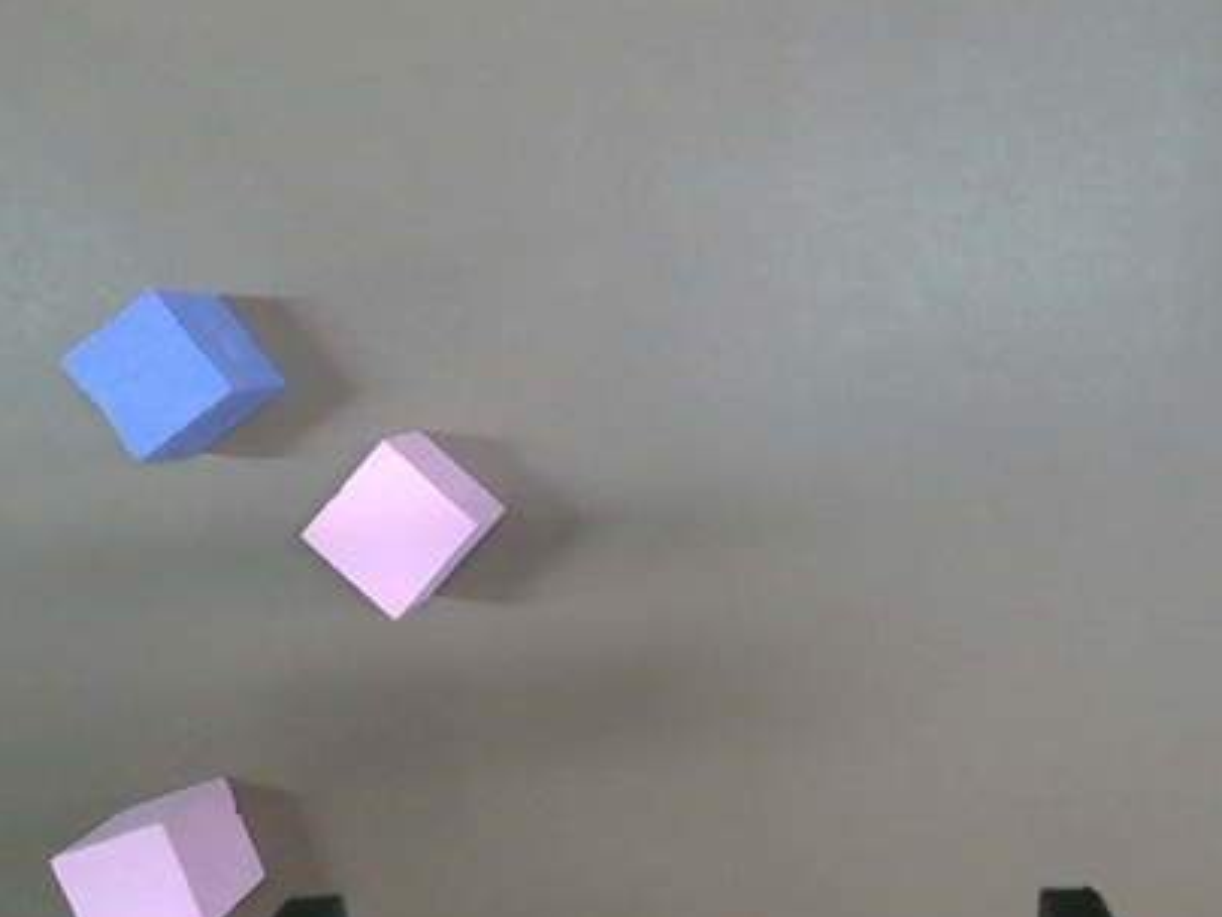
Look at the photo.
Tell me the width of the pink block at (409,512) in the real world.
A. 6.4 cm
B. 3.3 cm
A.
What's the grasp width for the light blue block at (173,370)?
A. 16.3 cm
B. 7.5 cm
B.
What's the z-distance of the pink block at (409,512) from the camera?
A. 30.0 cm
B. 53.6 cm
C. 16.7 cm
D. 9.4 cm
B.
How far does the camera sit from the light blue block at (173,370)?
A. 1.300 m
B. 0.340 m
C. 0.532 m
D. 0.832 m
C.
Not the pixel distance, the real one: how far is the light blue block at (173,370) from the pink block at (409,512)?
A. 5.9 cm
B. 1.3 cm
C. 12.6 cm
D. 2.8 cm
C.
